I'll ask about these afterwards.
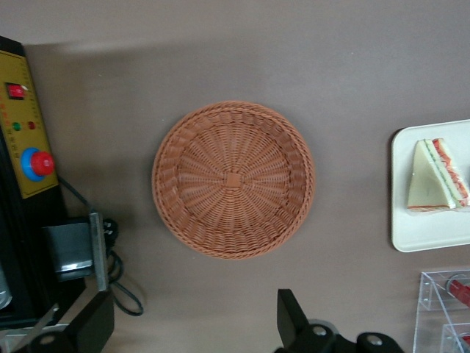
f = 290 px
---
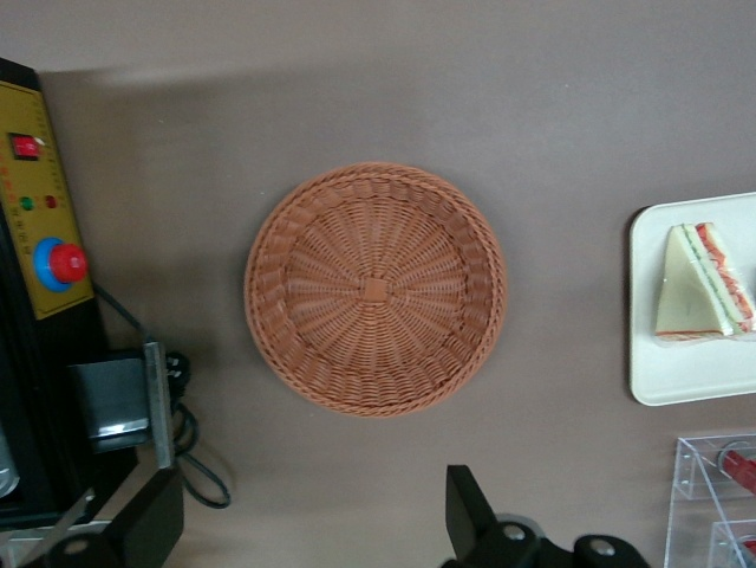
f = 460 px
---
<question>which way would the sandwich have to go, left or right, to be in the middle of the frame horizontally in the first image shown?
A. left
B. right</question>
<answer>A. left</answer>
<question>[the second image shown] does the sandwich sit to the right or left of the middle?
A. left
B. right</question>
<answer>B. right</answer>
